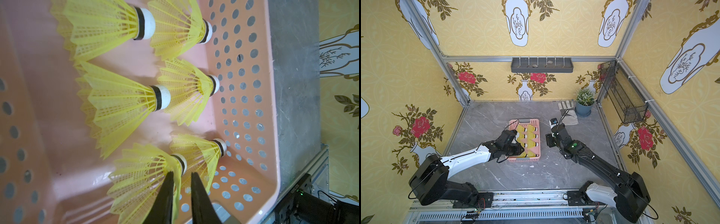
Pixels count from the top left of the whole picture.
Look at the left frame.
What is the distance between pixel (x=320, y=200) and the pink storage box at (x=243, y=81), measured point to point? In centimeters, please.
~39.2 centimeters
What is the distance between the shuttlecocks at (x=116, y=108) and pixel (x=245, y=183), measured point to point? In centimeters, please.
~15.9 centimeters
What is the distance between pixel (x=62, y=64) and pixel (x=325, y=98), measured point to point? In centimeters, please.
~75.0 centimeters
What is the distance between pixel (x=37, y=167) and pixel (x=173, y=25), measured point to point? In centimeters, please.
~16.9 centimeters
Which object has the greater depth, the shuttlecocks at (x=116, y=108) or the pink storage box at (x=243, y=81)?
The pink storage box is further away.
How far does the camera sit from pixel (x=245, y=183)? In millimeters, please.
148 millimeters.
